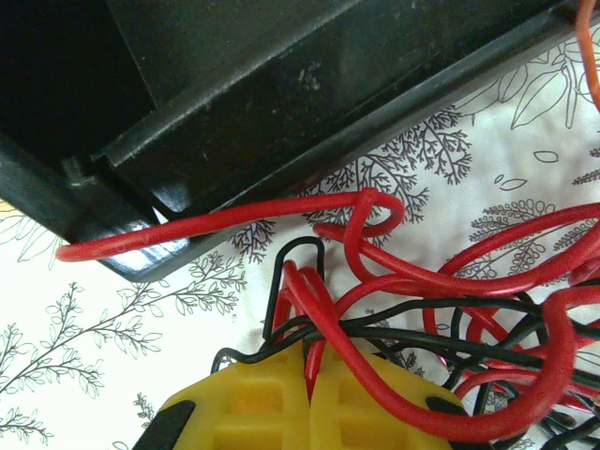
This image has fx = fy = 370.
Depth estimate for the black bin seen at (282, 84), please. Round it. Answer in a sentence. The distance between the lens and the black bin seen at (282, 84) is 6 centimeters.
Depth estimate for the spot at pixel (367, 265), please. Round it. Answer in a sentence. The distance between the lens and the spot at pixel (367, 265) is 9 centimeters.
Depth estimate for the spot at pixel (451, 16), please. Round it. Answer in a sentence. The distance between the lens and the spot at pixel (451, 16) is 6 centimeters.
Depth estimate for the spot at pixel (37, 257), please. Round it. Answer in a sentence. The distance between the lens and the spot at pixel (37, 257) is 12 centimeters.
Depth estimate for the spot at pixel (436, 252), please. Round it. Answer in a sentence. The distance between the lens and the spot at pixel (436, 252) is 9 centimeters.
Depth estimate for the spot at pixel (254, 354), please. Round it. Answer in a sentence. The distance between the lens and the spot at pixel (254, 354) is 8 centimeters.
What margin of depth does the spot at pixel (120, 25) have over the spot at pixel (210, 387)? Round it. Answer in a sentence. The depth of the spot at pixel (120, 25) exceeds that of the spot at pixel (210, 387) by 5 centimeters.
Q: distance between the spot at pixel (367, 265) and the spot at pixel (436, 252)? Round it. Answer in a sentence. The 3D distance between the spot at pixel (367, 265) and the spot at pixel (436, 252) comes to 2 centimeters.
